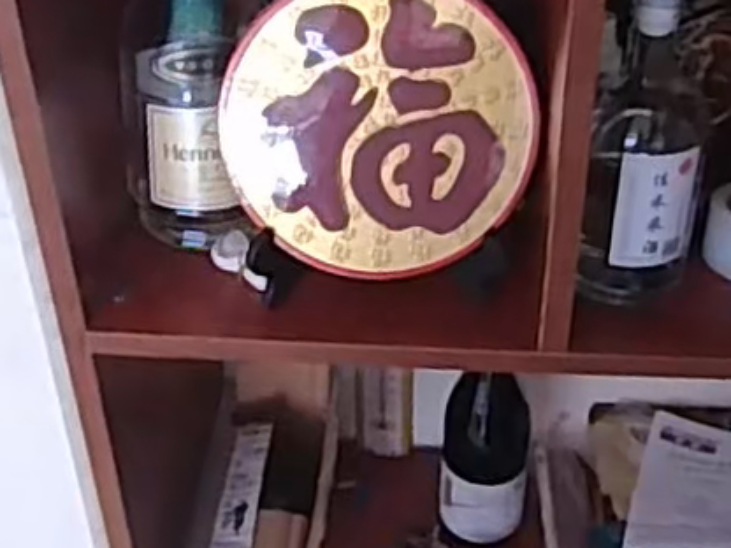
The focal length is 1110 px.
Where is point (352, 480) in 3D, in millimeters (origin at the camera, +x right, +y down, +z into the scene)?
(-13, 206, 1136)

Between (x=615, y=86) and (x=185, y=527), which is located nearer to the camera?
(x=615, y=86)

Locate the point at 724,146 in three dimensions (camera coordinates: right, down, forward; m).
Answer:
(0.237, -0.084, 0.719)

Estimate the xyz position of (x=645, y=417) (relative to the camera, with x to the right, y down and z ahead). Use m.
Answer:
(0.277, 0.141, 1.100)

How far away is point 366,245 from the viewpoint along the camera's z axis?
2.210 ft

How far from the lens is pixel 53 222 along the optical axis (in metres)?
0.640

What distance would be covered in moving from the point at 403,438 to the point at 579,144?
613 millimetres

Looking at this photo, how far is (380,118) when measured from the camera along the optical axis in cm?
64.3

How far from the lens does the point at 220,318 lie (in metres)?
0.706

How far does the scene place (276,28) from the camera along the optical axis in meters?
0.626

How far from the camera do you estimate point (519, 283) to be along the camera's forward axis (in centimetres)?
67.8

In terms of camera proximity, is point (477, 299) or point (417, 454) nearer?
point (477, 299)

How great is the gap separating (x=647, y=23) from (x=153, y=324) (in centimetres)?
34.9

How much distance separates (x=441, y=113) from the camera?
2.109 ft

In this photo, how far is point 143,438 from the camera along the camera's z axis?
969 millimetres

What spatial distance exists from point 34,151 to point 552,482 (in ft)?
2.214

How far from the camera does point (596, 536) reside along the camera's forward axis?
1.011 metres

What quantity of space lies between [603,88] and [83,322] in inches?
13.76

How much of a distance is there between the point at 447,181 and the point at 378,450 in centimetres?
54.1

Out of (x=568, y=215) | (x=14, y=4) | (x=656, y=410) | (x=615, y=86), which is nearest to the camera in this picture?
(x=14, y=4)

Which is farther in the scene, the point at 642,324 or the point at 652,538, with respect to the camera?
the point at 652,538

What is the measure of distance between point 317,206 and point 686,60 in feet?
0.847

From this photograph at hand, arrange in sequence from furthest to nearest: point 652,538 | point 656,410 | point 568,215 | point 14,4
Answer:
point 656,410, point 652,538, point 568,215, point 14,4
